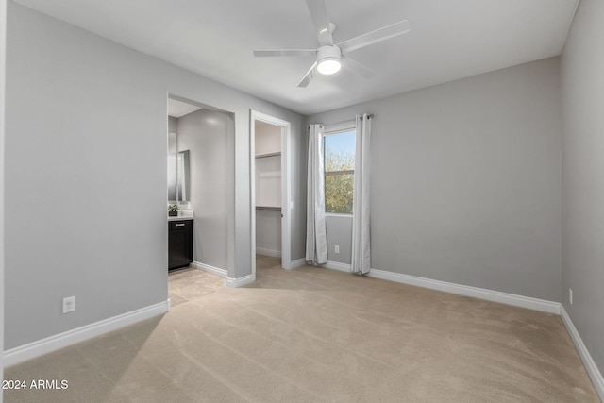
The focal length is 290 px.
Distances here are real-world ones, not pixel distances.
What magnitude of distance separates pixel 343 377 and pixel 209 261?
314 cm

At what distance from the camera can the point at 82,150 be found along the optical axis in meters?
2.44

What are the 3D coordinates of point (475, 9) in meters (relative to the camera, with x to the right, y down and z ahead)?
(1.33, -1.47, 2.22)

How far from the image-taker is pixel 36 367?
6.72 ft

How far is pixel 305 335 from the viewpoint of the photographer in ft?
8.20

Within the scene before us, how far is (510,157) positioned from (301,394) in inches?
125

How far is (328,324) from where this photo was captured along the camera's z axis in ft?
8.91

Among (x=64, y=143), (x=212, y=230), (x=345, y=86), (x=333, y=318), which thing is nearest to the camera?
(x=64, y=143)

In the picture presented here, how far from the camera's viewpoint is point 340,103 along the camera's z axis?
4406mm

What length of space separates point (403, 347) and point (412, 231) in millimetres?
1901

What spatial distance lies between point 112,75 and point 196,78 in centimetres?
88

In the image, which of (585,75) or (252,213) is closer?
(585,75)

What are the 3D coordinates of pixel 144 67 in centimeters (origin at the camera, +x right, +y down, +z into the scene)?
(-154, -131, 284)

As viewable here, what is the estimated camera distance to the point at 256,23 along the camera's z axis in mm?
2387

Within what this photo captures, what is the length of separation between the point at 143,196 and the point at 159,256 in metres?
0.63

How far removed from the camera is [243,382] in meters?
1.88

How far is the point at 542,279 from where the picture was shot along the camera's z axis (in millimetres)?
3025

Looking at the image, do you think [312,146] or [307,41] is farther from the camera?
[312,146]

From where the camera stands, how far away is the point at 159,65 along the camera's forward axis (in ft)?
9.70

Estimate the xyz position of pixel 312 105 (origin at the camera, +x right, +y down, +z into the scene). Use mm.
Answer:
(167, -1484, 4473)

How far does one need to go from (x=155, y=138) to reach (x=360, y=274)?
10.6 ft

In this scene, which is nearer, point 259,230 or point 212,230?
point 212,230

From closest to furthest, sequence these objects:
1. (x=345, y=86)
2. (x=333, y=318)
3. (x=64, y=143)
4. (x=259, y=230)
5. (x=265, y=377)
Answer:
(x=265, y=377) < (x=64, y=143) < (x=333, y=318) < (x=345, y=86) < (x=259, y=230)
